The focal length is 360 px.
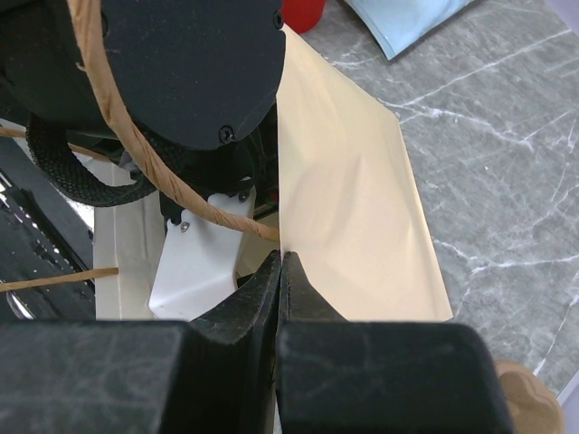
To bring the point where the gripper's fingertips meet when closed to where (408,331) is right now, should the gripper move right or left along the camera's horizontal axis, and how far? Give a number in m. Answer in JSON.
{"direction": "right", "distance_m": 0.016}

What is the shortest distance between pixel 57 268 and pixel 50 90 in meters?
0.370

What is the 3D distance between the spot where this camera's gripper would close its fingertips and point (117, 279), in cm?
15.3

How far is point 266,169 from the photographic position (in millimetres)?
177

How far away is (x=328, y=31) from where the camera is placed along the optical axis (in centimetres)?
48.3

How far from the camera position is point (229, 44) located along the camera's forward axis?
0.104 meters

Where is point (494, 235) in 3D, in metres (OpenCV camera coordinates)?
(0.262, 0.027, 0.467)

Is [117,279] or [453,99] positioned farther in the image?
[453,99]

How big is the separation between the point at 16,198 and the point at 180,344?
1.567 ft

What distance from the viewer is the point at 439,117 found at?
1.587 ft

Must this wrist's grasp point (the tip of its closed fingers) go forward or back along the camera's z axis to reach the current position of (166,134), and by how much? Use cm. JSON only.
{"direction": "back", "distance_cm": 4.8}

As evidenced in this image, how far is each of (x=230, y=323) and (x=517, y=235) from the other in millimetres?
502

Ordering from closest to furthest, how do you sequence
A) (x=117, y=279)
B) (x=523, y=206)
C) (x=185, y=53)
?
(x=185, y=53)
(x=117, y=279)
(x=523, y=206)

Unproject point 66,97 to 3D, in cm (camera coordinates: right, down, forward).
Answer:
(-6.0, -3.1, 9.2)

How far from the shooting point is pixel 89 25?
2.80 inches

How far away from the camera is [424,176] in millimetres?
467

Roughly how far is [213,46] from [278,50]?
0.024 meters

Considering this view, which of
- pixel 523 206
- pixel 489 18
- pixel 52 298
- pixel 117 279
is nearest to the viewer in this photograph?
pixel 117 279

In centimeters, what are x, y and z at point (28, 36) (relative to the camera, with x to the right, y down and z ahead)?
(-6.3, -4.2, 8.4)

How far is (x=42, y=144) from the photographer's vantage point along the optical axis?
0.384ft

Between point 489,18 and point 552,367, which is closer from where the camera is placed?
point 552,367

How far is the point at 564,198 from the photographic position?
48.9cm

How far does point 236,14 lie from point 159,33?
1.01 inches

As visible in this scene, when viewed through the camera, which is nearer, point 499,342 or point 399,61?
point 499,342

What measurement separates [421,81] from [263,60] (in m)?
0.438

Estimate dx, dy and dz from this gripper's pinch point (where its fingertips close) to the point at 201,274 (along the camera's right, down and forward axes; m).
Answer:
(-0.038, 0.009, 0.014)

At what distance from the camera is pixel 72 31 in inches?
3.01
